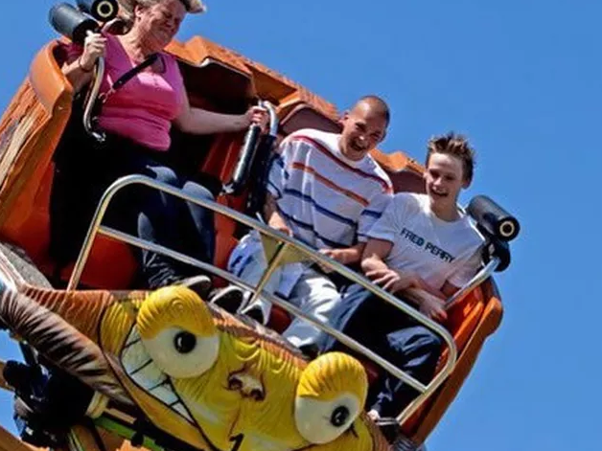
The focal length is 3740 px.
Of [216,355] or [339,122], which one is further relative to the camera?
[339,122]

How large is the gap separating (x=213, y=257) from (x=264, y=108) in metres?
1.28

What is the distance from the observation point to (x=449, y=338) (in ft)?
43.2

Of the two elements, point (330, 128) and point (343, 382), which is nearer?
point (343, 382)

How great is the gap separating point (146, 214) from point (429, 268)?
1.31 meters

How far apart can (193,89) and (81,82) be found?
5.54 feet

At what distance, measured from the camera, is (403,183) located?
620 inches

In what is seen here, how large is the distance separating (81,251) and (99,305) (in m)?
0.25

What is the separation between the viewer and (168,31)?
46.9 feet

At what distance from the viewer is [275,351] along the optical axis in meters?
13.0

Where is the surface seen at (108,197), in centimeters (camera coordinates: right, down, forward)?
(-65, -9, 1270)

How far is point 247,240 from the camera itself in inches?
554

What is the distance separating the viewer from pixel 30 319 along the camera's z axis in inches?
506

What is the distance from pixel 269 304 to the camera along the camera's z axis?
13592mm

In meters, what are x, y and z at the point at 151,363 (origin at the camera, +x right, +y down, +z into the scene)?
(-0.51, 0.47, 12.80)

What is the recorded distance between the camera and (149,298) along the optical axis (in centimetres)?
1277

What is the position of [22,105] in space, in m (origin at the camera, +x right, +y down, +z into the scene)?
(-1.03, -0.44, 13.81)

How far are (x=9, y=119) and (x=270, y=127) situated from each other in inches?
45.7

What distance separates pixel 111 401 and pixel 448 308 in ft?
5.57

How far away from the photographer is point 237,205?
14920 millimetres

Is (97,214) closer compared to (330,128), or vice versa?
(97,214)
